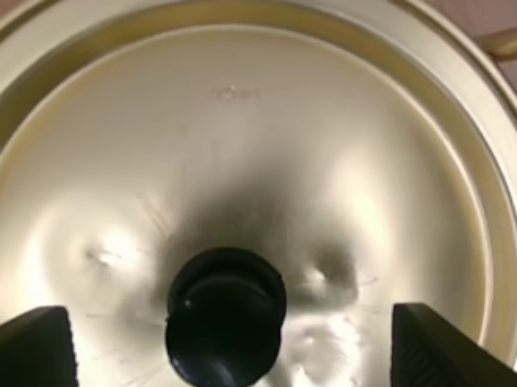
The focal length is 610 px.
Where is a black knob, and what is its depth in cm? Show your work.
Position in the image: (226, 320)
Endpoints: (166, 320), (284, 320)
Apparent span = 284 − 166 = 118 px
Physical span ≈ 2.4 cm
Distance = focal length × physical span ÷ apparent span = 610 × 2.4 ÷ 118 = 12.4 cm
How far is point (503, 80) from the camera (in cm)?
14.9
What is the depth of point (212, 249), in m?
0.145
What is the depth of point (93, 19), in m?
0.143
